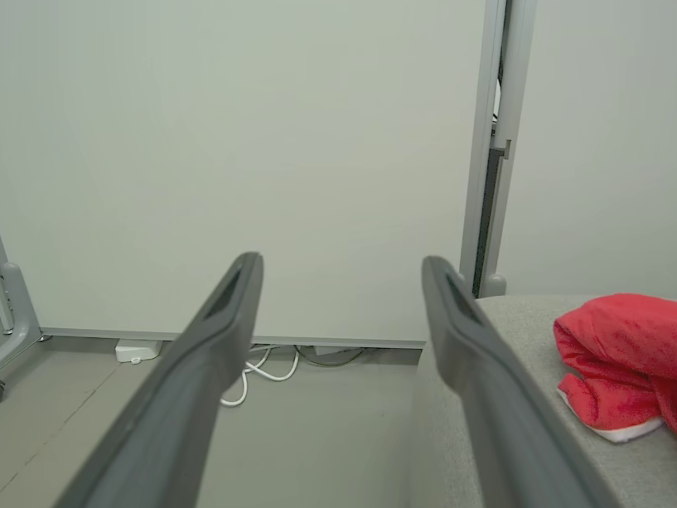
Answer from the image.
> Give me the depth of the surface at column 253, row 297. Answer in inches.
3.7 inches.
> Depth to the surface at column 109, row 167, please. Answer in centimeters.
76.9 centimeters.
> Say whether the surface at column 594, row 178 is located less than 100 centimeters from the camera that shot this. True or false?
True.
